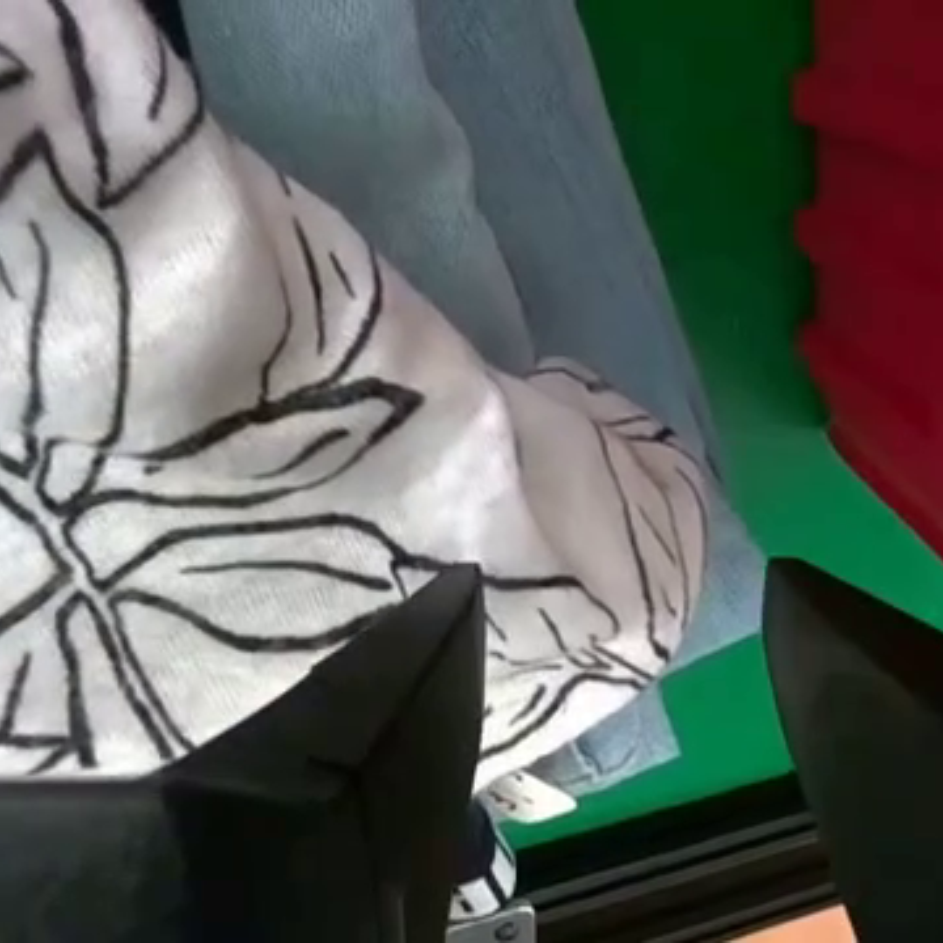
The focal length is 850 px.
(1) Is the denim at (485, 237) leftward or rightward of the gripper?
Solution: For the denim at (485, 237), it's left.
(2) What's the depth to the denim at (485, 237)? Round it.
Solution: Estimated at 5 in.
